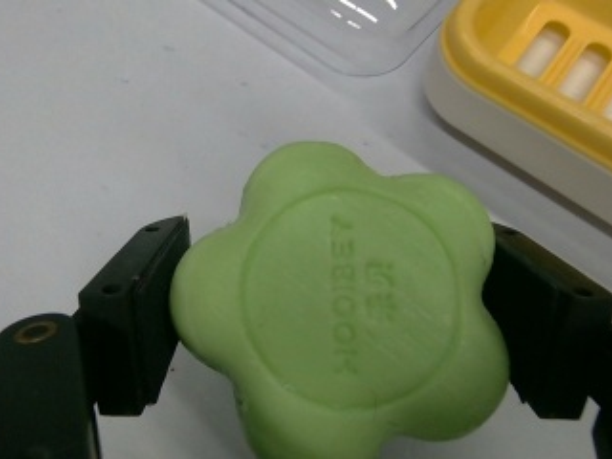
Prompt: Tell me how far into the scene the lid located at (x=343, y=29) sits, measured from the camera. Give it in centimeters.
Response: approx. 17.4 cm

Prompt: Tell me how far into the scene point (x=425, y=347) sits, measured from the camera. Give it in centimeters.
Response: approx. 6.6 cm

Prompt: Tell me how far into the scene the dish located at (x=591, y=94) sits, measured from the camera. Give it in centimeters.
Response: approx. 15.6 cm

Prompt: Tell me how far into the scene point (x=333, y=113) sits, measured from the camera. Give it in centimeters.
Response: approx. 15.9 cm

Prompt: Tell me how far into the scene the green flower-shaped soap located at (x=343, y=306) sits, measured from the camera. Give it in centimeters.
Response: approx. 6.6 cm

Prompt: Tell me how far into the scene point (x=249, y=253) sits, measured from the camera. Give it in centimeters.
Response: approx. 6.7 cm

